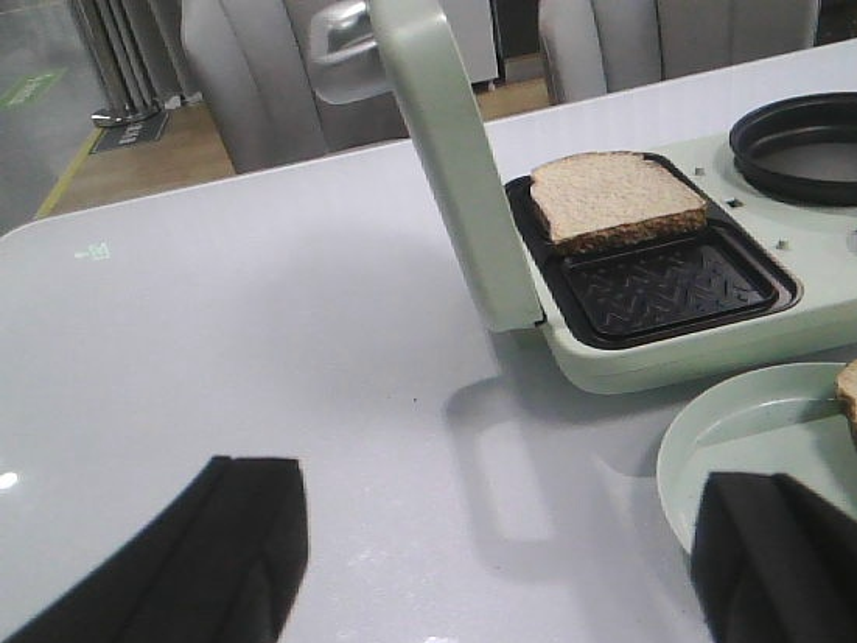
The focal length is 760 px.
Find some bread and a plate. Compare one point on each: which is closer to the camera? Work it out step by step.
Bread: pixel (596, 201), depth ≈ 53.8 cm
Plate: pixel (769, 421), depth ≈ 43.4 cm
Depths: 43.4 < 53.8
Answer: plate
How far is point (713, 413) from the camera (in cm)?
43.3
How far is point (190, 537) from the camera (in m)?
0.09
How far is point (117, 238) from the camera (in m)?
0.78
